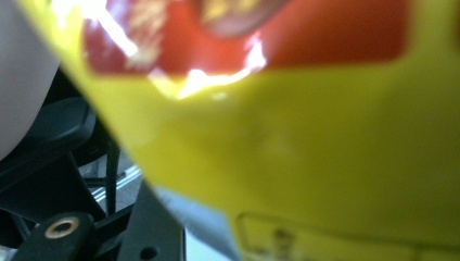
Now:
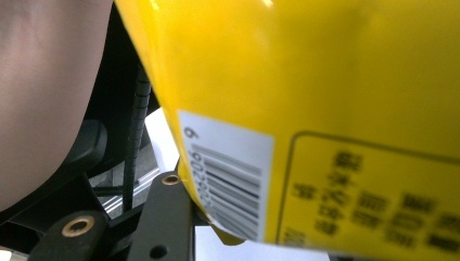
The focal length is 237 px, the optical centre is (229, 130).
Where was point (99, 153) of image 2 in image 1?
[87, 131]
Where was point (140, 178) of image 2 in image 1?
[126, 170]
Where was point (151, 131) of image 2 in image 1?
hidden
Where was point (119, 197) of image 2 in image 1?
[105, 189]
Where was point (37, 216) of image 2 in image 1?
[16, 199]
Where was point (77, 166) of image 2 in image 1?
[62, 144]
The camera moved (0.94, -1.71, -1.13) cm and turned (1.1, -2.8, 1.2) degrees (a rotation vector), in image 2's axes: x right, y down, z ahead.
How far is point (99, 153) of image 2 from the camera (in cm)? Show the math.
In image 1: (87, 131)
Lens distortion: small
With the camera's turn undone = (87, 131) rotated by (-1.1, 2.8, -1.2) degrees = (102, 138)
Parallax in y = 138 - 153 = -15 px
Pixels from centre = 138 - 130 = 8 px
Depth = (focal length * move down - pixels from centre * move ahead) / parallax = (237 * (-1.71) - 8 * (-1.13)) / (-15) = (-405.27 - (-9.04)) / (-15) = -396.23 / (-15) = 26.4 cm
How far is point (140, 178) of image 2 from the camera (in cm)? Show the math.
In image 1: (126, 170)
Lens distortion: small
With the camera's turn undone = (126, 170) rotated by (-1.1, 2.8, -1.2) degrees = (140, 176)
Parallax in y = 176 - 178 = -2 px, too small to triangulate
Depth by eye ~ 126.9 cm
